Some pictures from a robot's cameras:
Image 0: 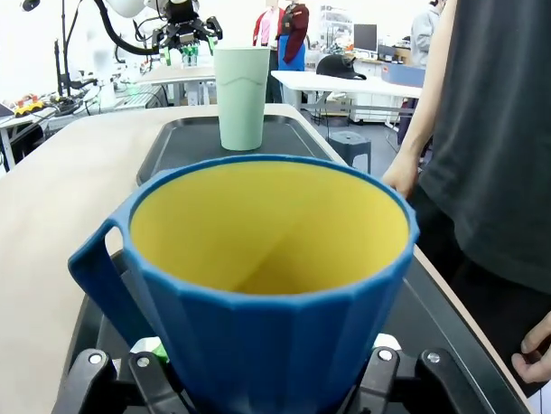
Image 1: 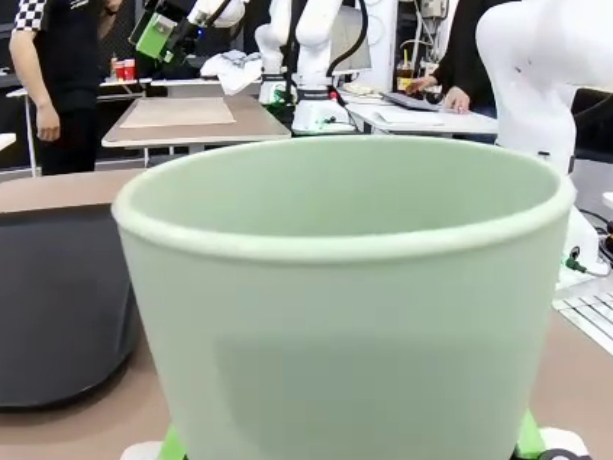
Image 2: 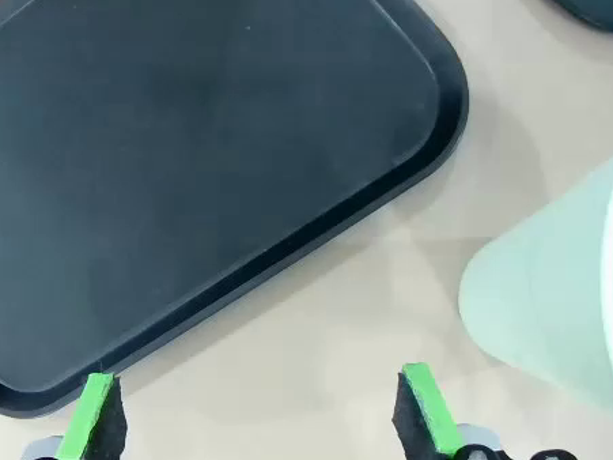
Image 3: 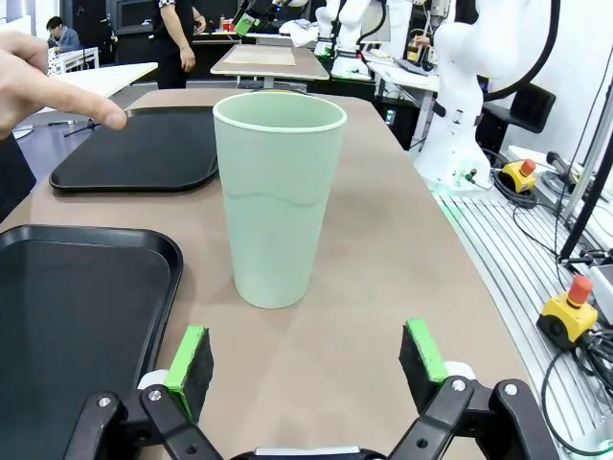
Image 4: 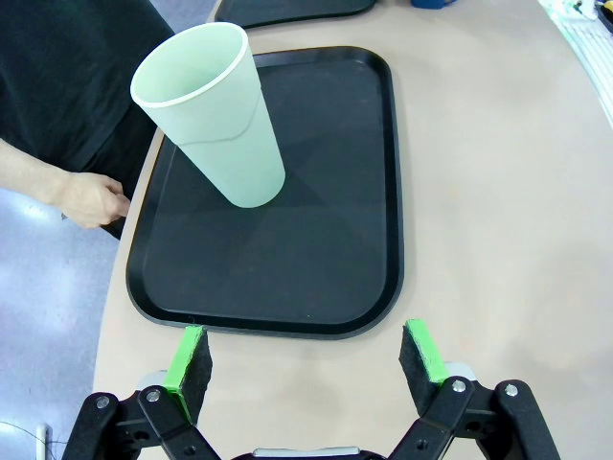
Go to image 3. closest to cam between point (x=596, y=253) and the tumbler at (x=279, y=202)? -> the tumbler at (x=279, y=202)
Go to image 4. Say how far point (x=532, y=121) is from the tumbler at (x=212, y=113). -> 14 inches
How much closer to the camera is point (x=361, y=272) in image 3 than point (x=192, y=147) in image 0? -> 7 inches
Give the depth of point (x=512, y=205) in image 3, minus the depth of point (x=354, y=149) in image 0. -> -53 inches
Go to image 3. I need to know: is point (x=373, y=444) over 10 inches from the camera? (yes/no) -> no
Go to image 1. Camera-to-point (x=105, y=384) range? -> 11 inches
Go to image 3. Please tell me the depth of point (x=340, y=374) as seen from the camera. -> 10 inches
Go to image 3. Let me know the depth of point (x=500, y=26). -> 22 inches
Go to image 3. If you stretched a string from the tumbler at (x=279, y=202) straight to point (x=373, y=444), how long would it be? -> 7 inches
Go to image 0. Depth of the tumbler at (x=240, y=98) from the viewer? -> 18 inches
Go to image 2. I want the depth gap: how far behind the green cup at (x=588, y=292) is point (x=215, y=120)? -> 6 inches
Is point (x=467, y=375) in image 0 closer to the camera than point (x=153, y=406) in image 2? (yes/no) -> yes
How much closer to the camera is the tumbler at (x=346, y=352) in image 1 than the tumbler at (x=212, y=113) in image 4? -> 5 inches
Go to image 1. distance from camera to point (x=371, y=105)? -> 87 inches
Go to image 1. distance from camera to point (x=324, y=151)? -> 5 inches
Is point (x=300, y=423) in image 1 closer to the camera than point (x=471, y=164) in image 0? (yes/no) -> yes
